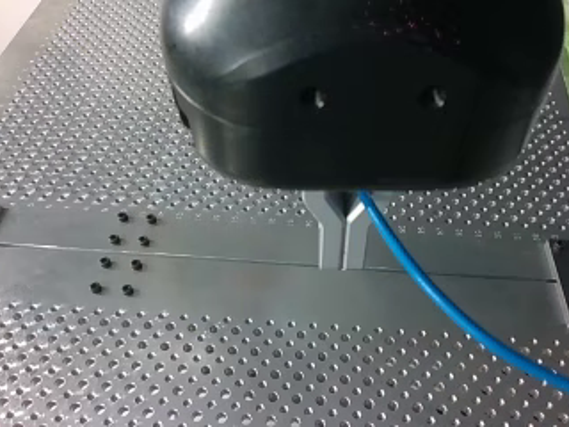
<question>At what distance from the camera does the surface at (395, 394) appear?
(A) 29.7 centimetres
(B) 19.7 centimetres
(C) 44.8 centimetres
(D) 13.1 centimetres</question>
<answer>C</answer>
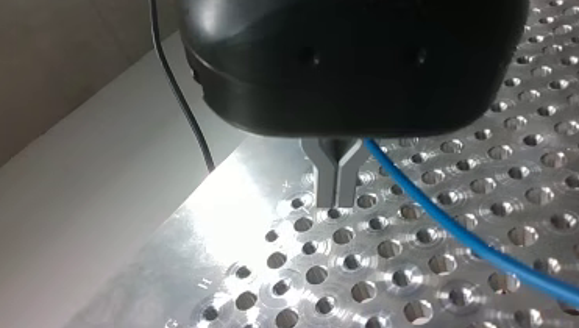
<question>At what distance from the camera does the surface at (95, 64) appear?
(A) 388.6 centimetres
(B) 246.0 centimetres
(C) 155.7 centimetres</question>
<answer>B</answer>
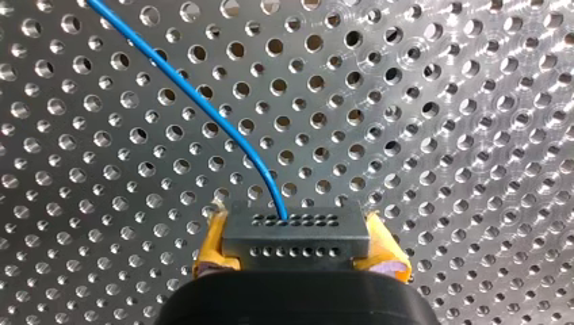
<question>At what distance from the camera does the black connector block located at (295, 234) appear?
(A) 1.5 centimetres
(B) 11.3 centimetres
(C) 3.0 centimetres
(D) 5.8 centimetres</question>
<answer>B</answer>
